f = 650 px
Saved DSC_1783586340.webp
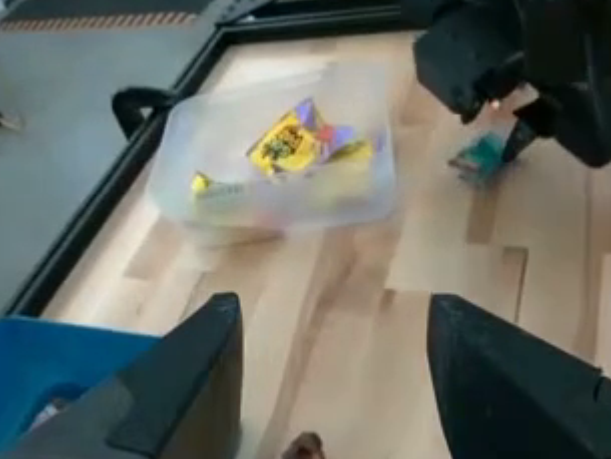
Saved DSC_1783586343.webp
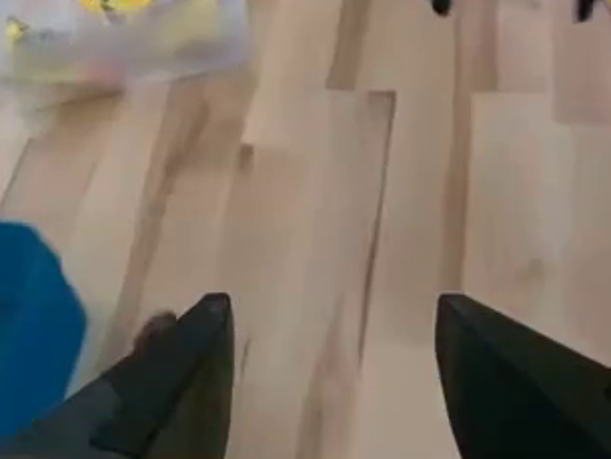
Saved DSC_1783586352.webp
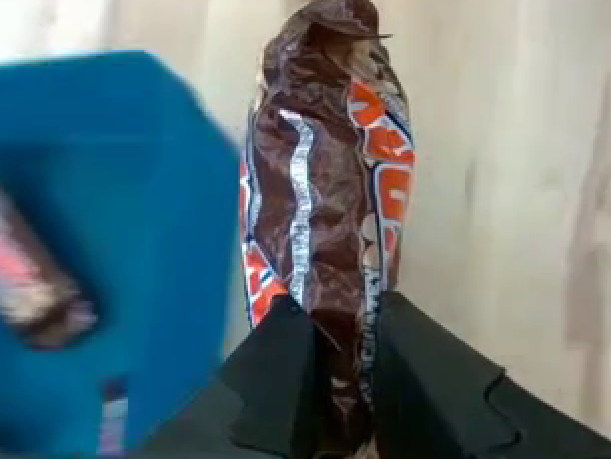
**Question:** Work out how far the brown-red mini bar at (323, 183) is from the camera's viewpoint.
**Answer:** Looks like 10.4 cm.

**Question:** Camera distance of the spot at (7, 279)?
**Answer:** It's 26.8 cm away.

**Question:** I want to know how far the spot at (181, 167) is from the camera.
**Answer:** 20.5 cm or so.

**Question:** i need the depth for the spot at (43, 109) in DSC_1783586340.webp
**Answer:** Close to 272.4 cm.

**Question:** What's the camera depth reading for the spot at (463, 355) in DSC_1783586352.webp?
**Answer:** Depth: 8.2 cm.

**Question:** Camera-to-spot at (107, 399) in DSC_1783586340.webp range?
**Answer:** It's about 6.9 cm away.

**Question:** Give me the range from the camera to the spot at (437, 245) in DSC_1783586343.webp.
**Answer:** That's 33.1 cm.

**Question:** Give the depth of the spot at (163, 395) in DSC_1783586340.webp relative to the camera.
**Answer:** About 7.0 cm from the camera.

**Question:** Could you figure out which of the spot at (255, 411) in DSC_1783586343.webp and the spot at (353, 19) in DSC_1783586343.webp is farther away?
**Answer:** The farther one is the spot at (353, 19) in DSC_1783586343.webp.

